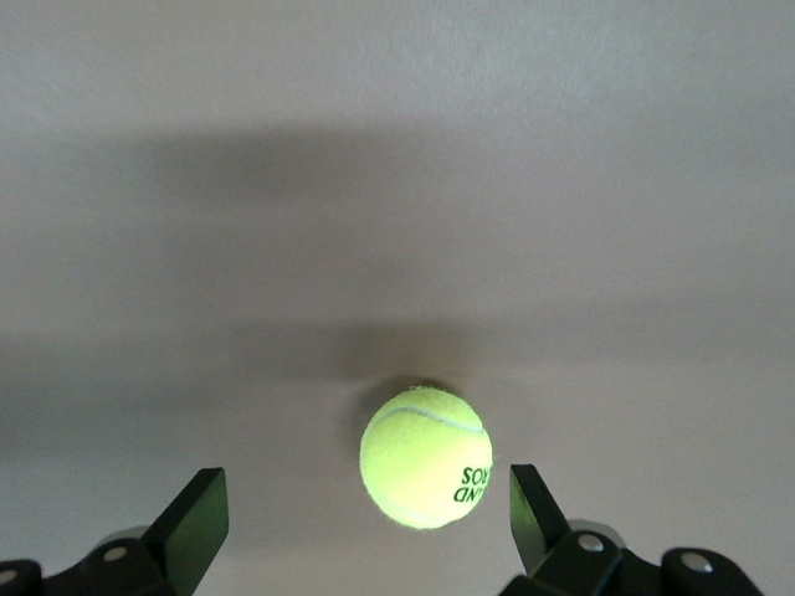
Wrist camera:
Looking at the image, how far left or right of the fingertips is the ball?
Right: 2.4 cm
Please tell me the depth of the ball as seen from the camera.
22.7 cm
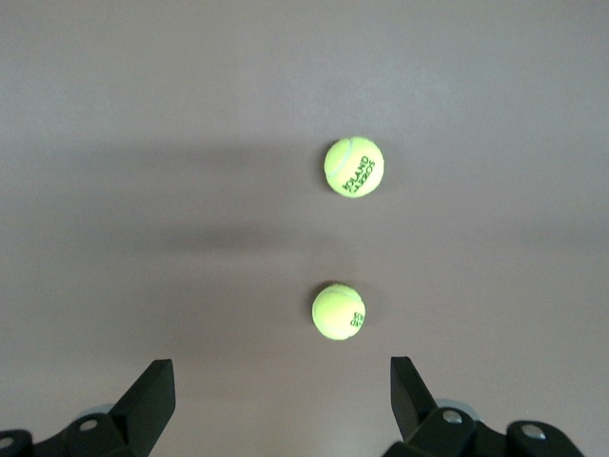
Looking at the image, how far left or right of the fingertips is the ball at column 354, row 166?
Right: 6.5 cm
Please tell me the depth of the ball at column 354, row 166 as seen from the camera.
39.8 cm
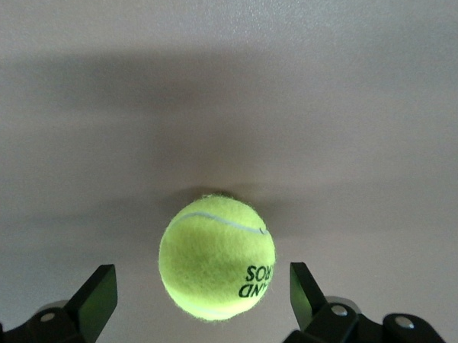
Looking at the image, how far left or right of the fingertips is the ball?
Right: 0.8 cm
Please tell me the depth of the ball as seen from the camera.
14.9 cm
